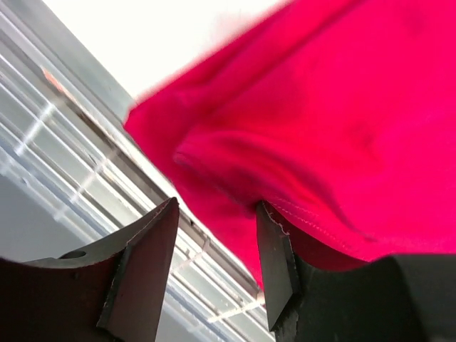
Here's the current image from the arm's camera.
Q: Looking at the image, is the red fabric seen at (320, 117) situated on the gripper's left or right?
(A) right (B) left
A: A
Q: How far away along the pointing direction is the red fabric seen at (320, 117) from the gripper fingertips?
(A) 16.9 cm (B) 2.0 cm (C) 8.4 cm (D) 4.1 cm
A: B
